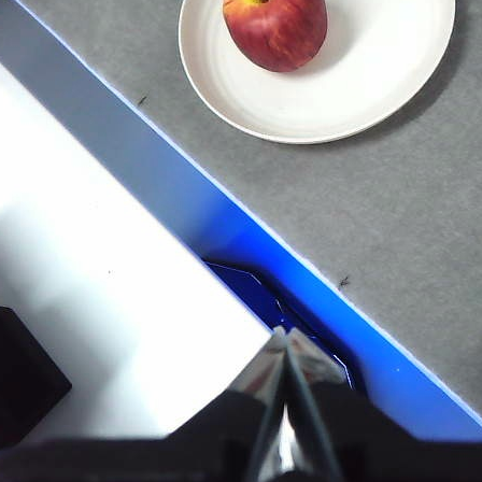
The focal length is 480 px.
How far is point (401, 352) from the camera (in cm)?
32.0
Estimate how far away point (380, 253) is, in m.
0.333
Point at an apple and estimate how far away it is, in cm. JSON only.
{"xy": [274, 29], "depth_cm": 31.8}
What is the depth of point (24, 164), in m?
0.396
